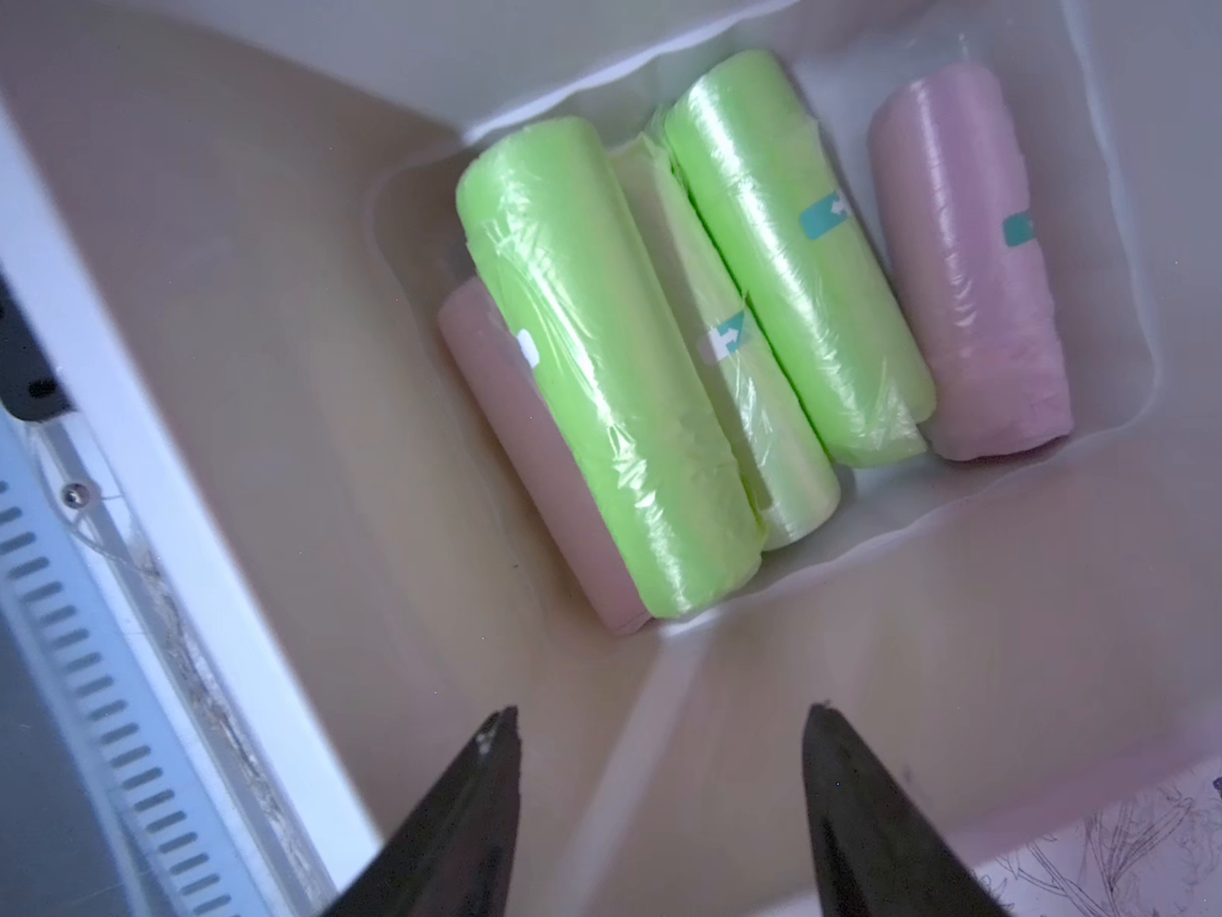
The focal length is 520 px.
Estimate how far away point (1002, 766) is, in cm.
11.5
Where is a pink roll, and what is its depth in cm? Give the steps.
Position in the image: (526, 429)
Opposite edges: (453, 292), (639, 629)
Size in the image = sqrt((639 - 453)^2 + (629 - 292)^2) = 385 px
True size: about 13.3 cm
Distance = focal length * true size / size in the image = 520 * 13.3 / 385 = 18.0 cm
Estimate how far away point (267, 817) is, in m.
0.240
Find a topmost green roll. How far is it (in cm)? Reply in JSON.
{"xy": [610, 380], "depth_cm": 14.7}
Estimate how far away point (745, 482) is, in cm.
18.5
